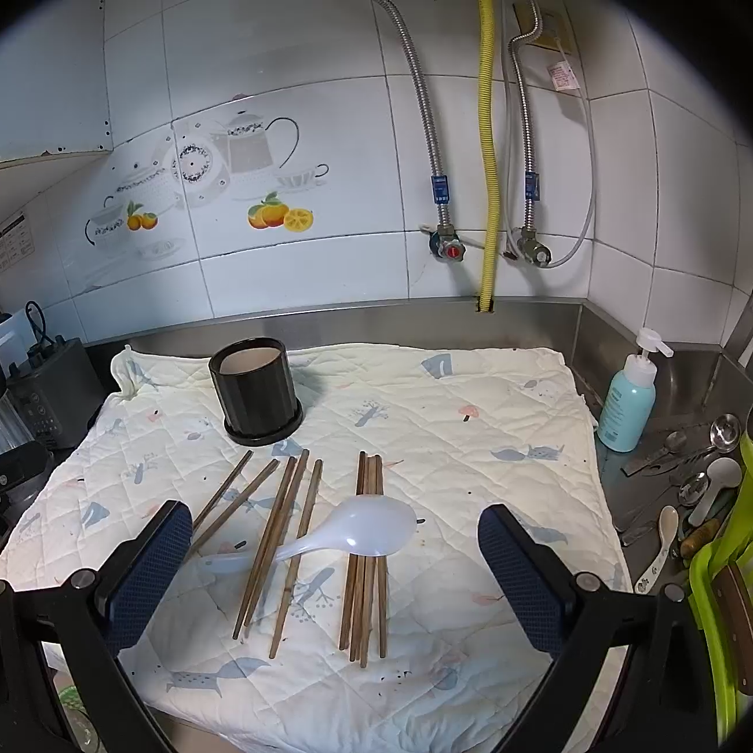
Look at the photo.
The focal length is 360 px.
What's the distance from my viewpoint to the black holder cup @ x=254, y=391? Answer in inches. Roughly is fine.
About 17 inches
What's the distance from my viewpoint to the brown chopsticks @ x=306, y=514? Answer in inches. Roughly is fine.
About 14 inches
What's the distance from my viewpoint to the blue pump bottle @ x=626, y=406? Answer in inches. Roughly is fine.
About 13 inches
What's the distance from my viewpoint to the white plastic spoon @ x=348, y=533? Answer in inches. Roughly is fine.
About 13 inches
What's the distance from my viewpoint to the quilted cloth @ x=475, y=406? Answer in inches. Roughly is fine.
About 18 inches
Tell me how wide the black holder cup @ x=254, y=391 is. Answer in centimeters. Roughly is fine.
About 10 centimeters
